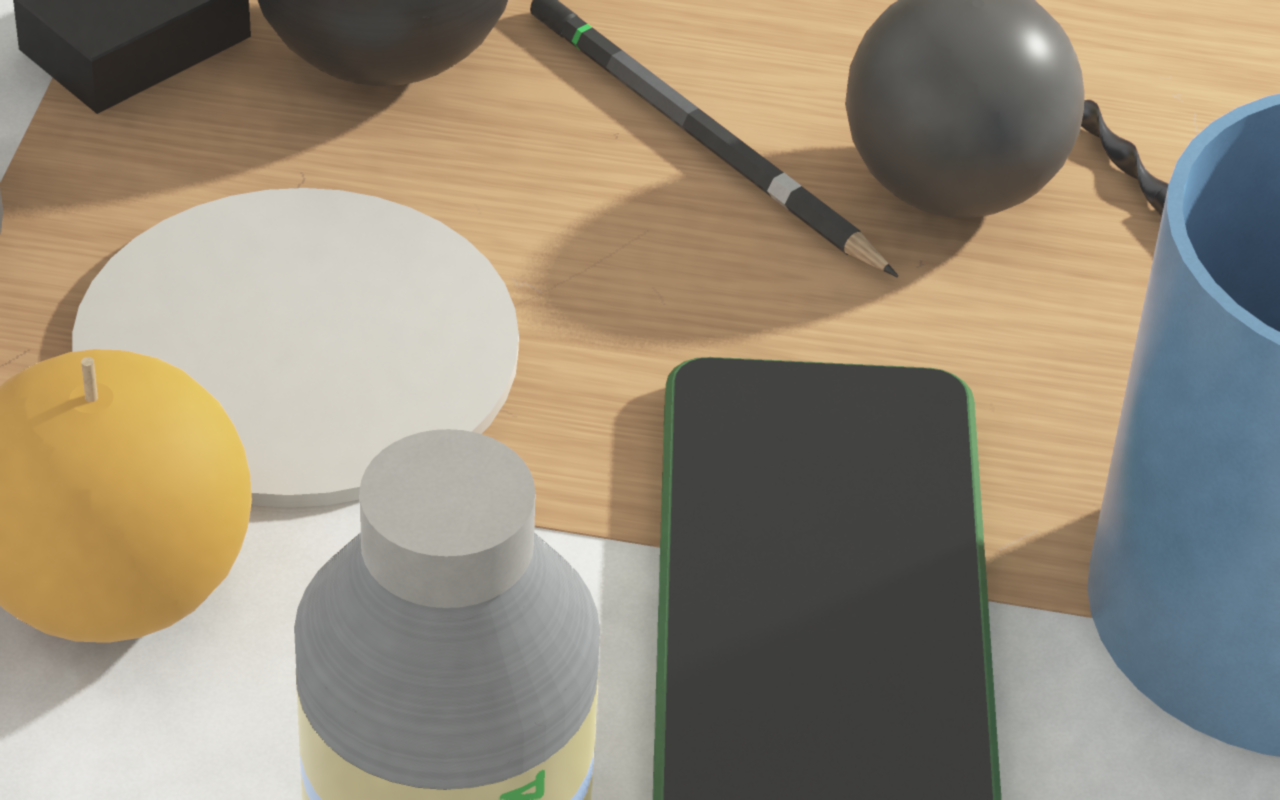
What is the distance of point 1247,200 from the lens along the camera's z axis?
0.66 metres

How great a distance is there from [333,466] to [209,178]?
0.348 ft

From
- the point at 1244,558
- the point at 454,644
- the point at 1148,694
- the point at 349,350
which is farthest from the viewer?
the point at 349,350

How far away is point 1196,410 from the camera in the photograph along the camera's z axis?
24.41 inches

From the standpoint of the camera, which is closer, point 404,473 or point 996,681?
point 404,473

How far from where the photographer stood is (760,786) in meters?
0.64

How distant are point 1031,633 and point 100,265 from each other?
9.28 inches

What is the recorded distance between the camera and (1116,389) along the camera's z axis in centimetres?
74.0

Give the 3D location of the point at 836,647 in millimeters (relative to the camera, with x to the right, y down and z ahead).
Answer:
(41, 52, 670)

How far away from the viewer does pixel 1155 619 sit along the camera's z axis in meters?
0.66

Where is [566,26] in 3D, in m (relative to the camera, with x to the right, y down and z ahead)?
(-0.019, -0.095, 0.818)

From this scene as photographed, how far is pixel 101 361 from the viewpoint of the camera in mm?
655

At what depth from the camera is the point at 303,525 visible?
2.297 ft

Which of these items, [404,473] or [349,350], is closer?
[404,473]

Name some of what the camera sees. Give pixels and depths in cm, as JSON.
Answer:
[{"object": "bottle", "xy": [447, 639], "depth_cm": 55.1}, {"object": "pencil", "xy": [709, 132], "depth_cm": 79.0}]

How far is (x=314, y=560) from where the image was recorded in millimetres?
693

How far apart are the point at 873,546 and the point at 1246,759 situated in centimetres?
9.0

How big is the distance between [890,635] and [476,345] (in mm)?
126
